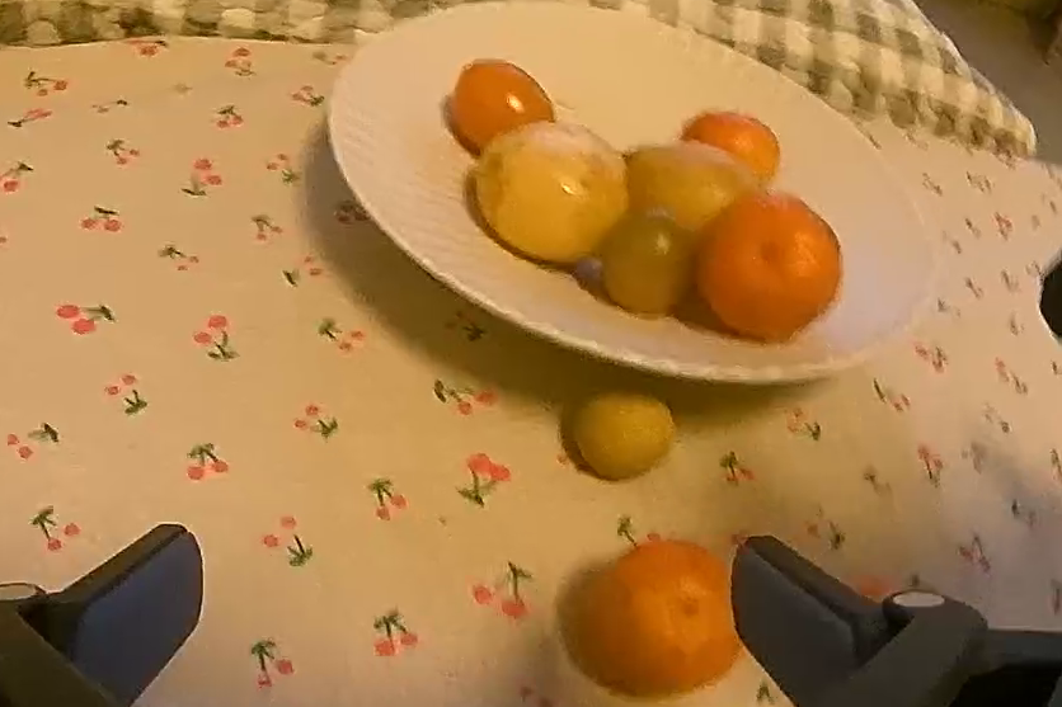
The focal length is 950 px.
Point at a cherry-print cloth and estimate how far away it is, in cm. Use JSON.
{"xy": [14, 348], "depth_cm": 25.5}
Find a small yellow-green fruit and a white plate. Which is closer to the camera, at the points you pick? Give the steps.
Small yellow-green fruit: pixel (624, 433), depth ≈ 25.3 cm
White plate: pixel (624, 43), depth ≈ 38.2 cm
Comparison: 25.3 < 38.2
Closer to the camera: small yellow-green fruit
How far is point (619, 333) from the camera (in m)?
0.261
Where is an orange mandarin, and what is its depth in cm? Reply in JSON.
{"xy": [656, 634], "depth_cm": 20.1}
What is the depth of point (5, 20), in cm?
35.0
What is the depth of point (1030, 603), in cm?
25.5
